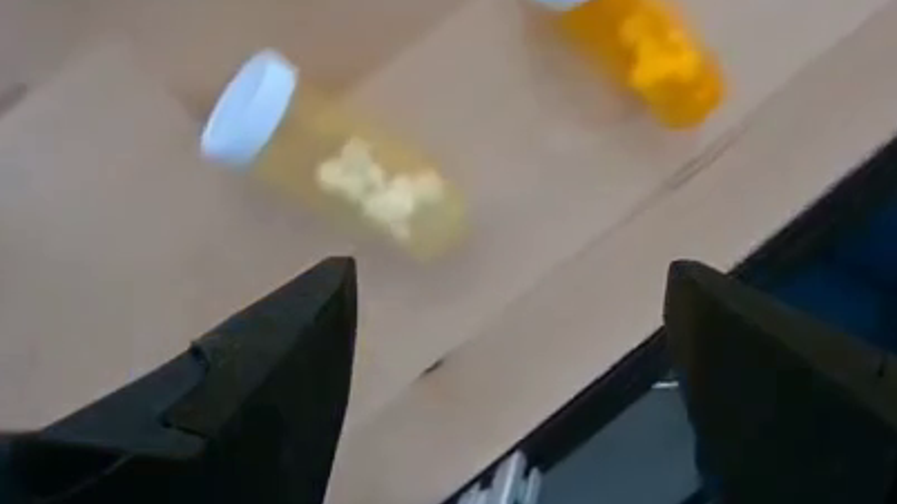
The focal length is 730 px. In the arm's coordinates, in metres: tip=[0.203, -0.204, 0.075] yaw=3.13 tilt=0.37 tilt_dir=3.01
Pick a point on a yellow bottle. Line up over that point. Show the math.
Yellow bottle: at (335, 175)
Where the gripper would land: (369, 114)
Error right in the picture ≈ -0.010 m
Error up in the picture ≈ -0.015 m
Picture right, in the arm's axes = (cos(yaw), sin(yaw)) = (cos(3.13), sin(3.13)) = (-1.000, 0.012)
Picture up, in the arm's axes = (-sin(yaw), cos(yaw)) = (-0.012, -1.000)
Move = error right × picture right + error up × picture up = -0.010 × (-1.000, 0.012) + (-0.015) × (-0.012, -1.000) = (0.010, 0.015) m
Target = tip + move = (0.203, -0.204) + (0.010, 0.015) = (0.213, -0.189) m
Distance to move = √(0.010² + 0.015²) = 0.018 m
Lined up before the move (within 0.02 m)? 0.018 < 0.02, so yes
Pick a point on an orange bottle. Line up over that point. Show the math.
Orange bottle: at (628, 16)
Where the gripper would land: (369, 114)
Error right in the picture ≈ 0.066 m
Error up in the picture ≈ 0.025 m
Picture right, in the arm's axes = (cos(yaw), sin(yaw)) = (cos(3.13), sin(3.13)) = (-1.000, 0.012)
Picture up, in the arm's axes = (-sin(yaw), cos(yaw)) = (-0.012, -1.000)
Move = error right × picture right + error up × picture up = 0.066 × (-1.000, 0.012) + 0.025 × (-0.012, -1.000) = (-0.066, -0.024) m
Target = tip + move = (0.203, -0.204) + (-0.066, -0.024) = (0.137, -0.228) m
Distance to move = √((-0.066)² + (-0.024)²) = 0.070 m
Lined up before the move (within 0.02 m)? 0.070 ≥ 0.02, so no
